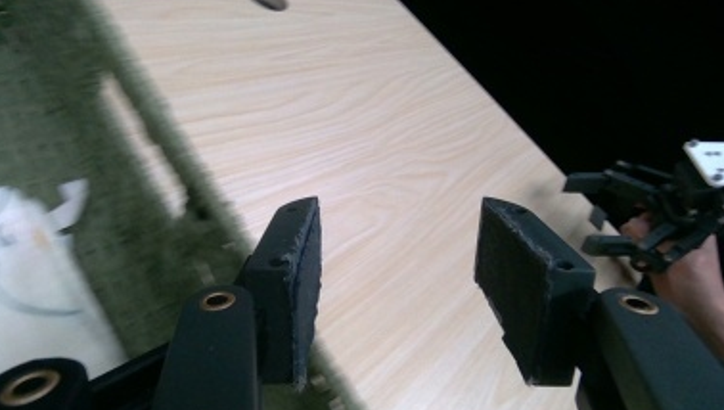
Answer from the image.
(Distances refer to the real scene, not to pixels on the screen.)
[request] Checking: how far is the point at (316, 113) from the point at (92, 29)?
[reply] 23.3 cm
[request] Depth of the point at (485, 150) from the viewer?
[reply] 50.3 cm
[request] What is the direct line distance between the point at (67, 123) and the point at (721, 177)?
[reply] 50.7 cm
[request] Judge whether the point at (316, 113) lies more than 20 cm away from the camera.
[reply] yes
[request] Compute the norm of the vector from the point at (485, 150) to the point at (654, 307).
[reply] 45.8 cm
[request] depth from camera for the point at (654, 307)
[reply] 6.5 cm
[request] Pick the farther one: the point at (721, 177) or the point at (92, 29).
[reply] the point at (721, 177)
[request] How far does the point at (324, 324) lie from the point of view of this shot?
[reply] 27.3 cm
